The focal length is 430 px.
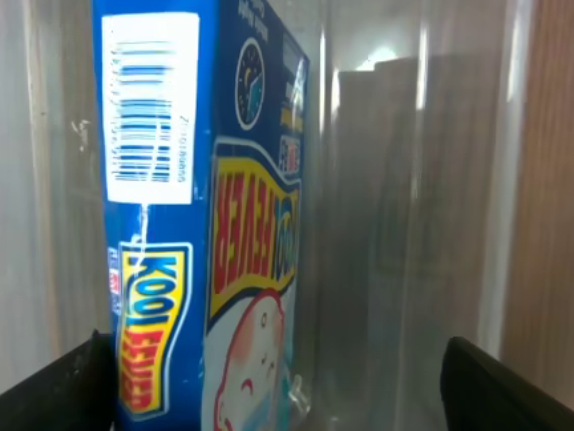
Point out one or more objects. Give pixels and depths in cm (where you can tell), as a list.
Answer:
- blue box [206, 241]
- container [416, 174]: 21.9 cm

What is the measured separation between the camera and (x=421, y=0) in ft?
0.67

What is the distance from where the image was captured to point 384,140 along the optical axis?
209mm

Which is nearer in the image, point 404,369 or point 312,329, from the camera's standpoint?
point 312,329

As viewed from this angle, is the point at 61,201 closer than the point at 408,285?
Yes

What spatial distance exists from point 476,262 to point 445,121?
0.266 ft

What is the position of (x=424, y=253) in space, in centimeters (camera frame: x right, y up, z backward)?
(7.3, -2.0, -22.8)

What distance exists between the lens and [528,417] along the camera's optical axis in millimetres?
66

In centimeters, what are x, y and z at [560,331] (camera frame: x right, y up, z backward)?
(17.4, -7.4, -27.6)

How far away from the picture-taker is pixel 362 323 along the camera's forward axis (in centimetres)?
22.1

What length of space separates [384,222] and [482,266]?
7.2 cm

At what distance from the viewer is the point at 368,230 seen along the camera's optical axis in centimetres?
21.4

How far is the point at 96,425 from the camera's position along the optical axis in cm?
8.4

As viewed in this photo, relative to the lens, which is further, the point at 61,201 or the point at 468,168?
the point at 468,168

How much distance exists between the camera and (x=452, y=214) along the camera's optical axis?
23.1 centimetres

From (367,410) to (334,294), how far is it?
2.78 inches

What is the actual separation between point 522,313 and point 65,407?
26.3 cm

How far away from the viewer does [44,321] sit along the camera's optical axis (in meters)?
0.17
